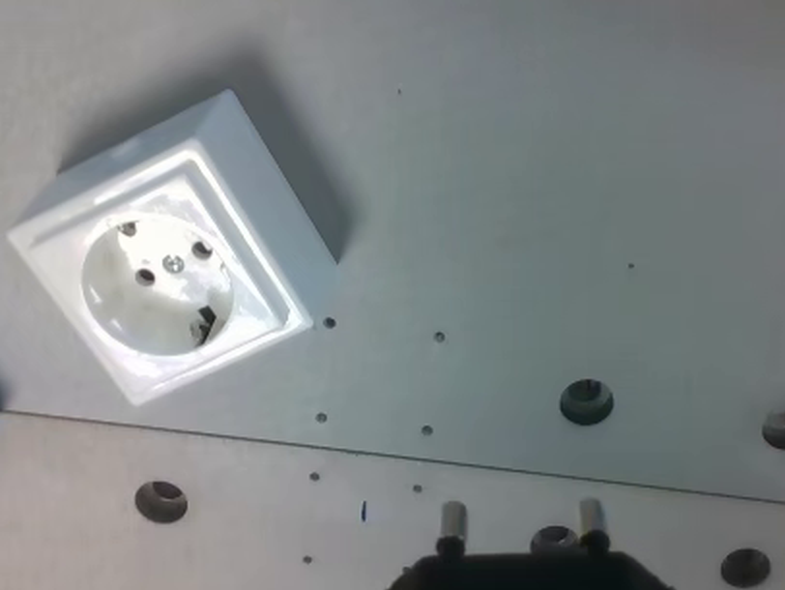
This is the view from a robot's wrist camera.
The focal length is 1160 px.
How wide does the hand have to open to take the white socket?
0.073 metres.
Give me the range from the camera to the white socket.
0.328 metres.
